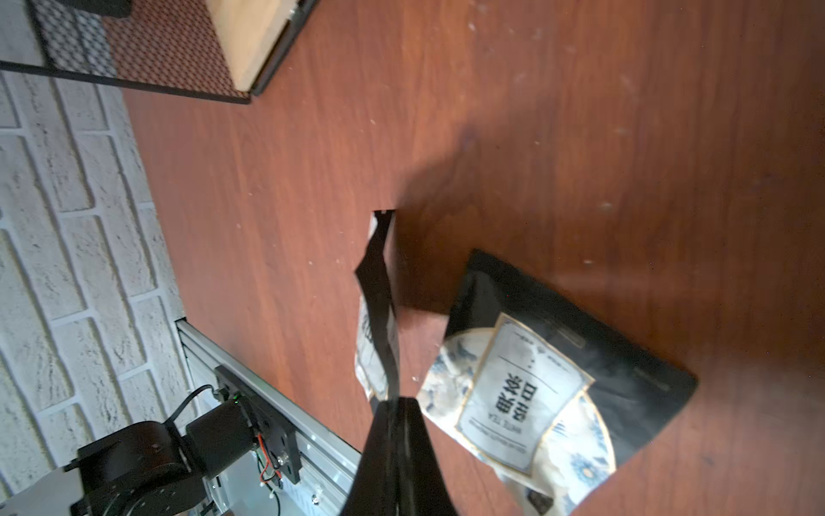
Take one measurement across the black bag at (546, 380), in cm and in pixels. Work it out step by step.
Actual size ≈ 6.5 cm
Edge pixels: (494, 468), (587, 315)
Size in the image = √((587 − 494)² + (468 − 315)²) = 179 px
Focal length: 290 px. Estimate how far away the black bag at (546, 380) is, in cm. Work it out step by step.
Depth = focal length × actual size / size in the image = 290 × 6.5 / 179 = 10.5 cm
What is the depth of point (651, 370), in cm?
9.2
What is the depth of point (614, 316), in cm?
9.6
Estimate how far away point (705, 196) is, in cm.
7.7
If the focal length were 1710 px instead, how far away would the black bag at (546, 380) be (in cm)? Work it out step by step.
Depth = focal length × actual size / size in the image = 1710 × 6.5 / 179 = 62.1 cm
